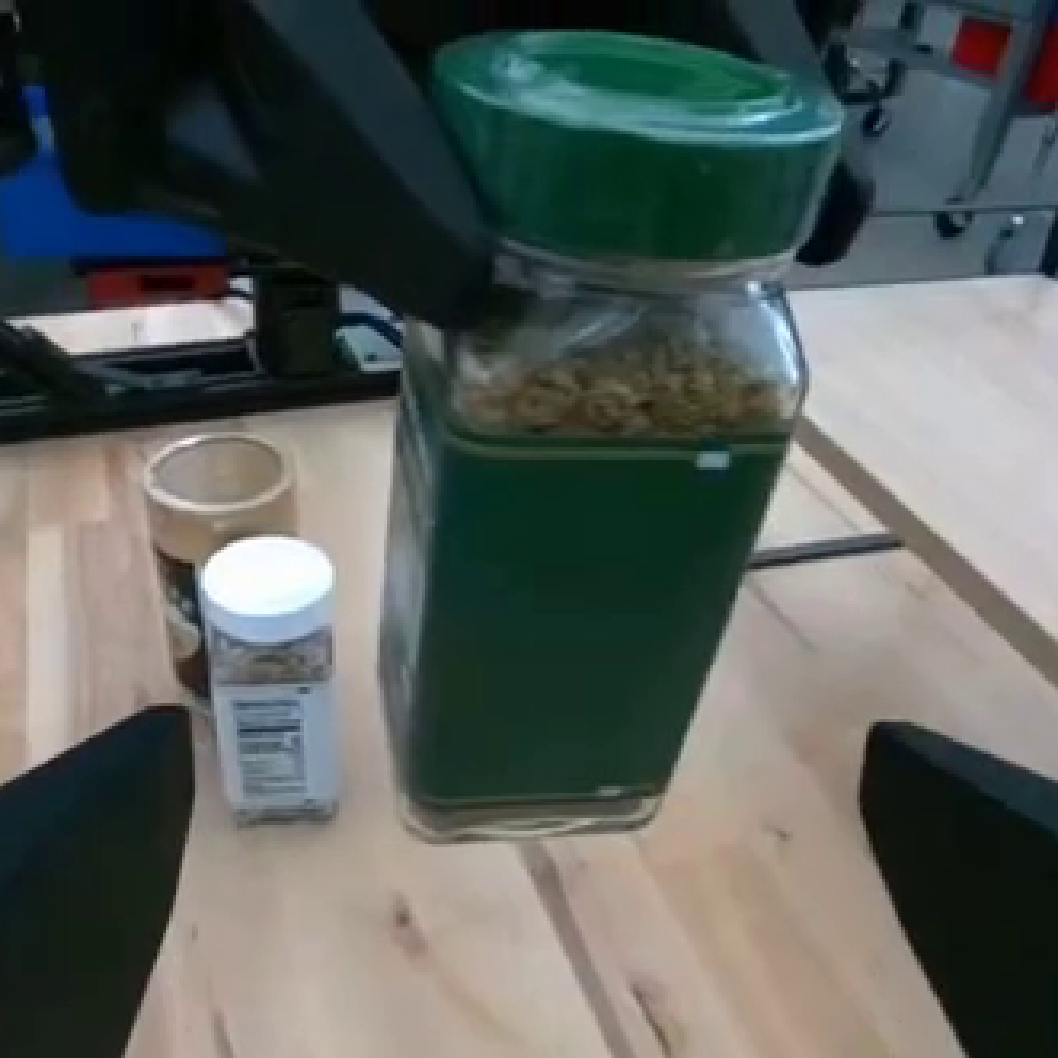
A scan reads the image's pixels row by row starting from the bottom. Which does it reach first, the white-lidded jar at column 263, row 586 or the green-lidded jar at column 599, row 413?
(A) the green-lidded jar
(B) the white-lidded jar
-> (B)
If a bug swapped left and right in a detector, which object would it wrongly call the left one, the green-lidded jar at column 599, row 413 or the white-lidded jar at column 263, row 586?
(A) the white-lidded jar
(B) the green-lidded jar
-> (B)
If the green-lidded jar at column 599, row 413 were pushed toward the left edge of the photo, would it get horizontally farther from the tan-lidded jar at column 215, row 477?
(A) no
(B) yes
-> (A)
